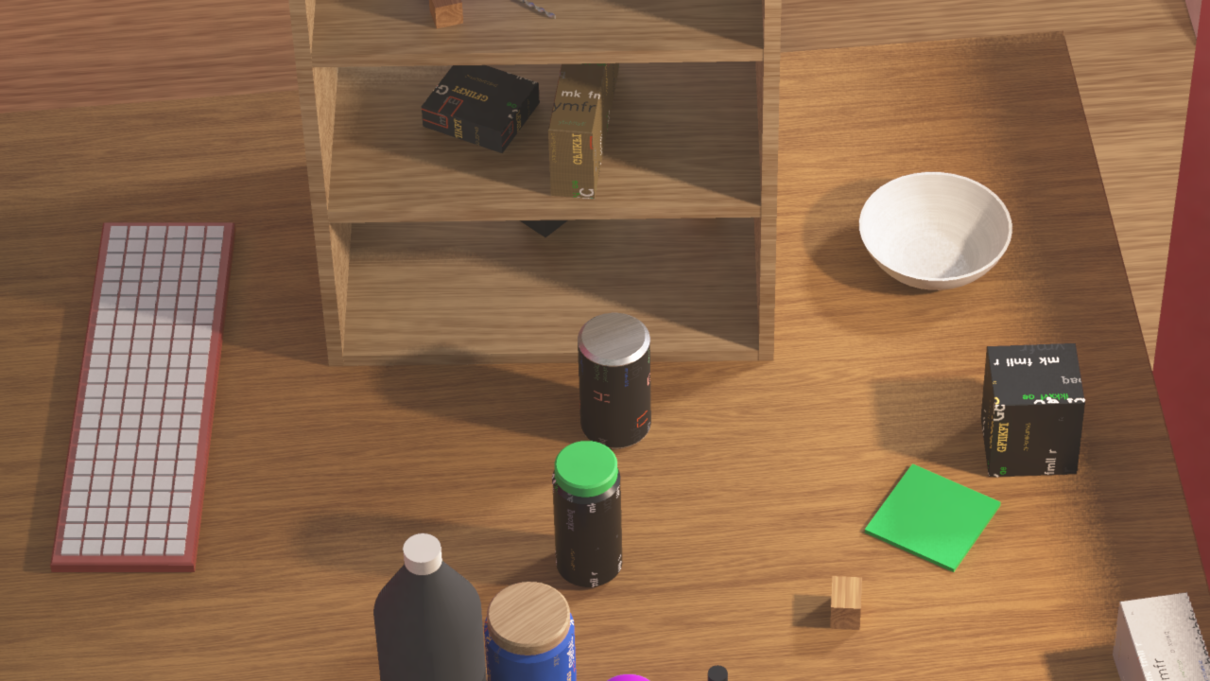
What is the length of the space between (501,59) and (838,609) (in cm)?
56.8

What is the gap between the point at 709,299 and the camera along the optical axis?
11.594 ft

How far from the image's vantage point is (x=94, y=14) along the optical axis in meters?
5.162

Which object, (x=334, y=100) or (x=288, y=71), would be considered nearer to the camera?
(x=334, y=100)

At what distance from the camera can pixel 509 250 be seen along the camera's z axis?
11.757ft

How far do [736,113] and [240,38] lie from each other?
1.820 m

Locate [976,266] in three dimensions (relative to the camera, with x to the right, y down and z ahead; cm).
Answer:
(35.9, -7.2, 356.5)

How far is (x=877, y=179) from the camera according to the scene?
144.10 inches

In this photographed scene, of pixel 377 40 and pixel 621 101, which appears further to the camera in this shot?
pixel 621 101

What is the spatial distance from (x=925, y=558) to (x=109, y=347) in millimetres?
804

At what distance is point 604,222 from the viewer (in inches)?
141.99

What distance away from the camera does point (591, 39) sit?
321.6 cm

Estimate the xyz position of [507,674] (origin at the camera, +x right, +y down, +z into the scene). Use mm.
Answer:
(-83, 282, 3109)

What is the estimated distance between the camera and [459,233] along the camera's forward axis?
141.76 inches

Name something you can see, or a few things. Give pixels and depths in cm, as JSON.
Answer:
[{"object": "block", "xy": [846, 602], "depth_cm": 325.8}, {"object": "jar", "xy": [529, 635], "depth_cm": 308.5}]

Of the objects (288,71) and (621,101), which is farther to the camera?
(288,71)

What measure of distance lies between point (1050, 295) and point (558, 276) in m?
0.475

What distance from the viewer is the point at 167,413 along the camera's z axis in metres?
3.447
